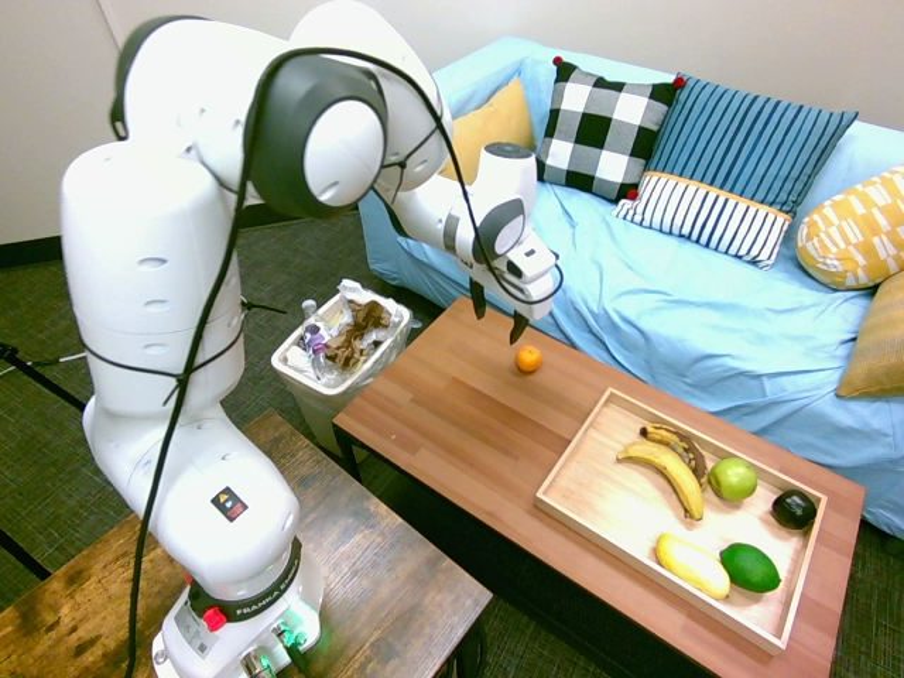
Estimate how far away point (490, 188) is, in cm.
74.7
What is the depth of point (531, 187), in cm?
79.0
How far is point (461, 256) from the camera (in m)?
0.764
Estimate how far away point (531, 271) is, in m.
0.837
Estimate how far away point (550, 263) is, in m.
0.852
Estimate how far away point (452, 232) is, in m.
0.747
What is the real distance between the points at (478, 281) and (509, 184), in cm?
25.6
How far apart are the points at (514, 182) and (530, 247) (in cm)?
12.5
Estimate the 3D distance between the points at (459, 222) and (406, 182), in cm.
20.0
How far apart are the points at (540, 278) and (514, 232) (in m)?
0.114
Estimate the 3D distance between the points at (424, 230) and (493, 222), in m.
0.100
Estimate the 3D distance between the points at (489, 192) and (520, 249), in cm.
13.2
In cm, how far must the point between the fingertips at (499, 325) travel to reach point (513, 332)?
5.4
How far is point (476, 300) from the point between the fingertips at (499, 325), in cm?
6.2
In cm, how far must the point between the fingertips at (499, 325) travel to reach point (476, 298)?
6.4
